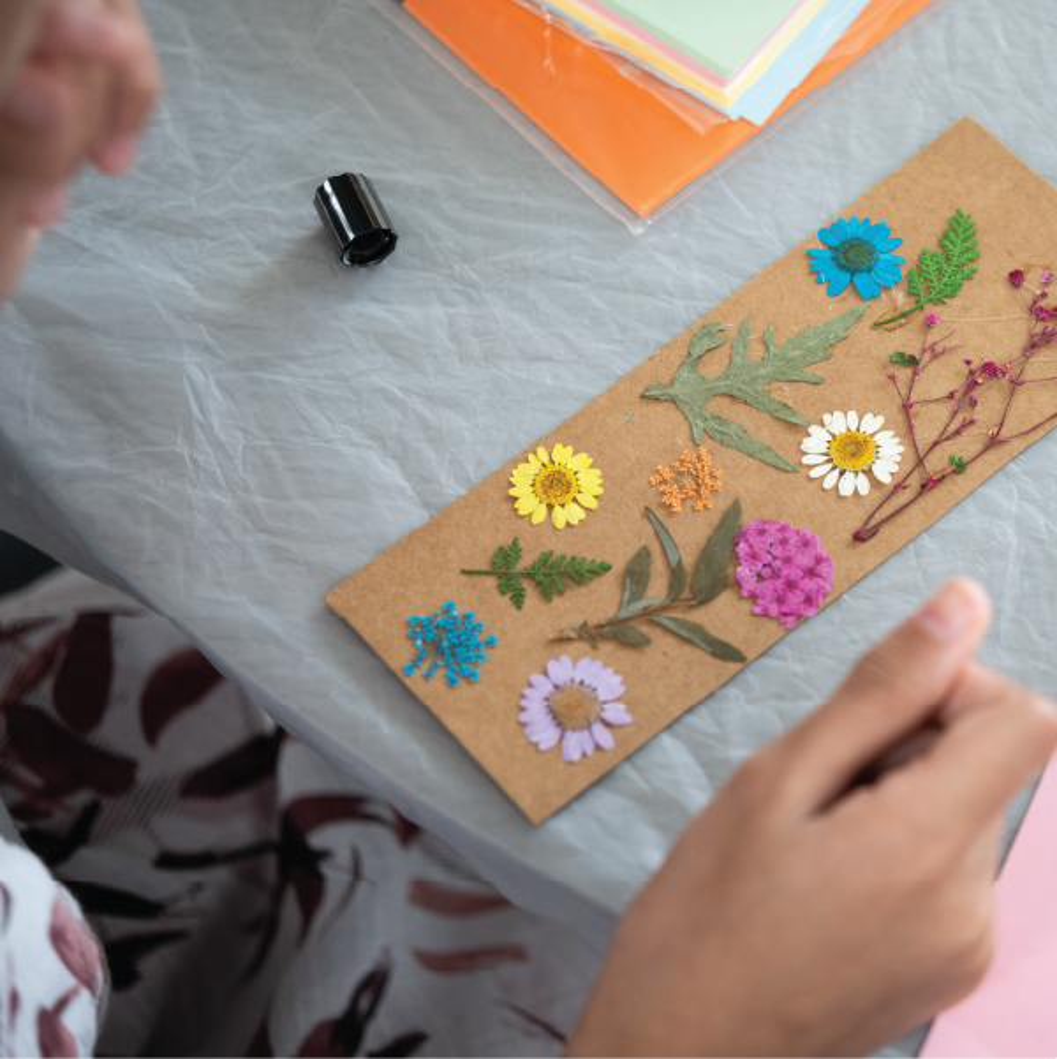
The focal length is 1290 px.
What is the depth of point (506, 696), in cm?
31.5
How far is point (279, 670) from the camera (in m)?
0.323
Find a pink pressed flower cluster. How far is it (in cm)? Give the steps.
Pixel: (783, 570)
Edges: (751, 522), (813, 615)
Span in pixels = √((813 - 751)² + (615 - 522)²) = 112 px
Physical span ≈ 2.8 cm
Depth = focal length · physical span / span in pixels = 1290 · 2.8 / 112 = 32.2 cm
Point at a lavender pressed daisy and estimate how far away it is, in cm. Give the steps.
Pixel: (573, 707)
Edges: (520, 721), (622, 693)
Span in pixels = √((622 - 520)² + (721 - 693)²) = 106 px
Physical span ≈ 2.6 cm
Depth = focal length · physical span / span in pixels = 1290 · 2.6 / 106 = 31.6 cm
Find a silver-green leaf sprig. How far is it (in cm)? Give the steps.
Pixel: (749, 379)
Edges: (682, 413), (865, 311)
Span in pixels = √((865 - 682)² + (413 - 311)²) = 210 px
Physical span ≈ 5.5 cm
Depth = focal length · physical span / span in pixels = 1290 · 5.5 / 210 = 33.8 cm
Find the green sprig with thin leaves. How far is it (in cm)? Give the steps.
Pixel: (673, 598)
Edges: (592, 645), (740, 527)
Span in pixels = √((740 - 592)² + (645 - 527)²) = 189 px
Physical span ≈ 4.7 cm
Depth = focal length · physical span / span in pixels = 1290 · 4.7 / 189 = 32.1 cm
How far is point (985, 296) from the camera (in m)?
0.339
